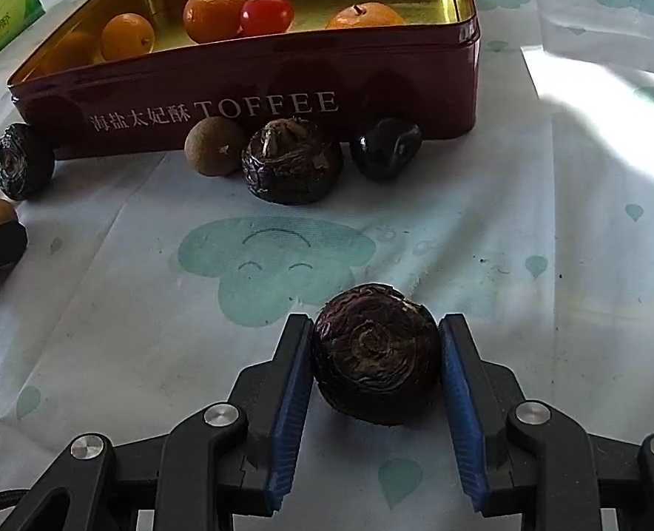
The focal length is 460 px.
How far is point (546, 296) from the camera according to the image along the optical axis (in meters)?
0.129

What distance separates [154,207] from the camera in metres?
0.181

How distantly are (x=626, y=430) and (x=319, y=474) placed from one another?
0.279 ft

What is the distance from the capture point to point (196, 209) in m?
0.175

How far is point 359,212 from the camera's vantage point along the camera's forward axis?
0.529ft

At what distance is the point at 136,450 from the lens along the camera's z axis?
7.8cm

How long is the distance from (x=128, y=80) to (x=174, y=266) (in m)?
0.083

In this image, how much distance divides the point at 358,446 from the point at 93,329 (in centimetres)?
10.3

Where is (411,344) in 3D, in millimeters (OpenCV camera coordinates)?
(20, 19, 108)

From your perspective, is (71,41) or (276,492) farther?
(71,41)

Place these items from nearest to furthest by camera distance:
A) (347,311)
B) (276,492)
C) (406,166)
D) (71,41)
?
(276,492), (347,311), (406,166), (71,41)

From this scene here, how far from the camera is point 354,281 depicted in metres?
0.146

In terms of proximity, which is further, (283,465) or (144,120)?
(144,120)

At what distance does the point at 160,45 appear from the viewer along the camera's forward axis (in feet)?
0.888

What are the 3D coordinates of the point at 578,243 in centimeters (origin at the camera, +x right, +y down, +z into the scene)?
(8.4, -0.6, 13.7)

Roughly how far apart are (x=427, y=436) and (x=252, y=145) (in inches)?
4.49

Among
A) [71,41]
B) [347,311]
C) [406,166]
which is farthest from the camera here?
[71,41]

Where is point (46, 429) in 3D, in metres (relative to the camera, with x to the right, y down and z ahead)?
(-0.098, 0.059, 0.130)

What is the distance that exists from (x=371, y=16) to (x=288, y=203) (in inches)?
3.77

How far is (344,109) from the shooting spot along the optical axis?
16.8 cm

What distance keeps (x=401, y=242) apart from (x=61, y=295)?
135 millimetres

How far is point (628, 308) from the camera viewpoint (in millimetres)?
120
